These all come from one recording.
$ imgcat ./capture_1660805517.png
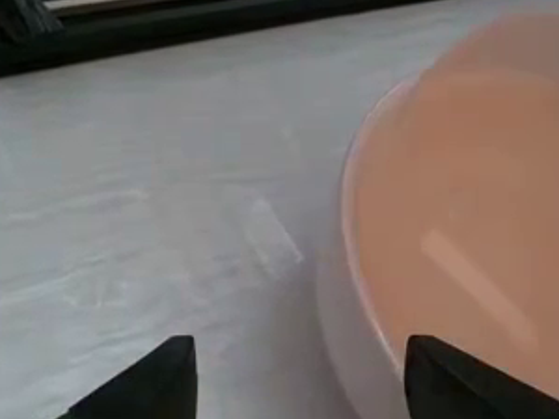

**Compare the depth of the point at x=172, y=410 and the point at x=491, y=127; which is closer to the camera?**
point at x=172, y=410

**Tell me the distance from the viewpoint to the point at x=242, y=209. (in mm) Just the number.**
272

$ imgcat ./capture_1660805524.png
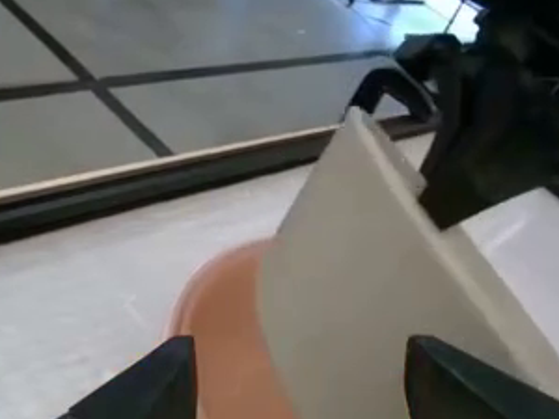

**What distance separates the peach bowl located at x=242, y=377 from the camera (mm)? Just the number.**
286

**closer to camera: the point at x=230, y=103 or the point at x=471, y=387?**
point at x=471, y=387

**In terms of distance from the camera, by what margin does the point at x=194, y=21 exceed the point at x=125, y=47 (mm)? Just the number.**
545

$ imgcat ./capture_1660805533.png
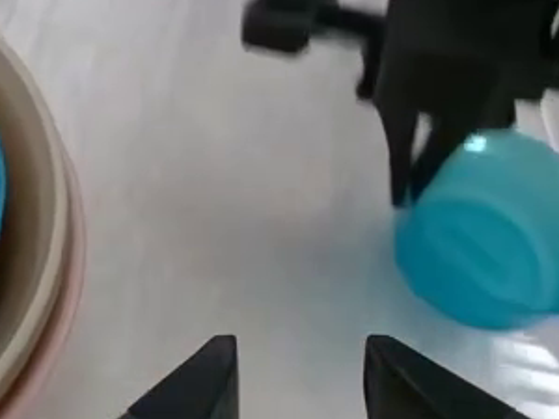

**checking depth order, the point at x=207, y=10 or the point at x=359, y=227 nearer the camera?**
point at x=359, y=227

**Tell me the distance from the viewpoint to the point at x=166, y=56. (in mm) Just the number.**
355

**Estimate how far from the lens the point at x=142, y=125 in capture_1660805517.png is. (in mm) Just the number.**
280

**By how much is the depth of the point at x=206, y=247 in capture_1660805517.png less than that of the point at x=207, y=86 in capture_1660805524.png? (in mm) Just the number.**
2311

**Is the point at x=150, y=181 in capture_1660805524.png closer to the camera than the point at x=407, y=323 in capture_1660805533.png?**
no

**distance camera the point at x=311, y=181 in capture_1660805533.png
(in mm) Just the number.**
345

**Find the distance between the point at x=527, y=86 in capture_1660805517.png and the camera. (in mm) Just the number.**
254

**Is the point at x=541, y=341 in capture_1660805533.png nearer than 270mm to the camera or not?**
no

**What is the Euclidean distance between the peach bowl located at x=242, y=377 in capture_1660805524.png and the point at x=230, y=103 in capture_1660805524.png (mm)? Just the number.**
2297

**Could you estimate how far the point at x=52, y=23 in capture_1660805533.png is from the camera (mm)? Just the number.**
327

